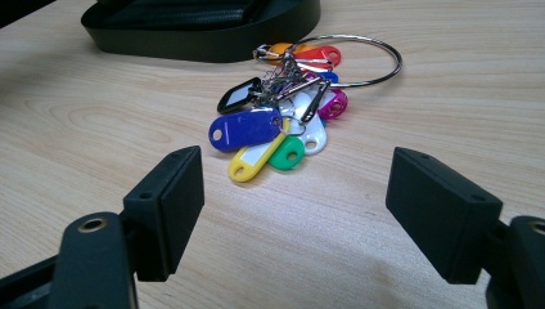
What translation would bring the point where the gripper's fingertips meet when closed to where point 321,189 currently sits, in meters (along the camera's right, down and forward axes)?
(0.017, 0.012, 0.033)

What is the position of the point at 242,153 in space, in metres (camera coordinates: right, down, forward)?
(-0.017, 0.000, 0.165)

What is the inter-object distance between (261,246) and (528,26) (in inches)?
9.71

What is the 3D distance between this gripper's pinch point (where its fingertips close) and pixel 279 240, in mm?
39

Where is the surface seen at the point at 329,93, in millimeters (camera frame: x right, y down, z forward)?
(36, -38, 174)

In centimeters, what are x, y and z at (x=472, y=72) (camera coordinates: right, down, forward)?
(13.1, -5.3, 18.2)

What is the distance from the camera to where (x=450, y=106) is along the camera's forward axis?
166 mm

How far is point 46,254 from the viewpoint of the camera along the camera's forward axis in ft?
0.492

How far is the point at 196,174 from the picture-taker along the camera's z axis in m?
0.094

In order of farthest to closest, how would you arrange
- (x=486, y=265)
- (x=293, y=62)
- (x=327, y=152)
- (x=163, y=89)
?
(x=163, y=89) > (x=293, y=62) > (x=327, y=152) > (x=486, y=265)

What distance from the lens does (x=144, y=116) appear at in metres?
0.220

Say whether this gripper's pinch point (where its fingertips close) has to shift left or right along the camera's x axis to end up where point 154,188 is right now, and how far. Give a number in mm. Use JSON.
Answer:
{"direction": "left", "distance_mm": 38}

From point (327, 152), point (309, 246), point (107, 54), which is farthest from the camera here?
point (107, 54)

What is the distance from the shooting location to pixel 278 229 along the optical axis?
0.135 metres

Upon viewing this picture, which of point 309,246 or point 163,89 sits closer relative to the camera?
point 309,246

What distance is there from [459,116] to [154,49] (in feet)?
0.873

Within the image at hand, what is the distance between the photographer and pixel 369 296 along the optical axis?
109mm

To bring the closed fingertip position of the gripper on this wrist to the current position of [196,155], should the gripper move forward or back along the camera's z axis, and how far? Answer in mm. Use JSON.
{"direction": "back", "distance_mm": 18}

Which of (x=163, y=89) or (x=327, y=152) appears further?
(x=163, y=89)

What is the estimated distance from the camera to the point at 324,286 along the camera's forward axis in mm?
115

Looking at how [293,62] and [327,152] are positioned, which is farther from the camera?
[293,62]

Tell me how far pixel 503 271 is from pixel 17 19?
702 mm

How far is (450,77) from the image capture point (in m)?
0.182

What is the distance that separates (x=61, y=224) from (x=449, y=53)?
0.915 ft

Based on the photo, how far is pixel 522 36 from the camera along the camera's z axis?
0.196m

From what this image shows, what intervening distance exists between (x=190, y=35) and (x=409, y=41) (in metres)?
0.181
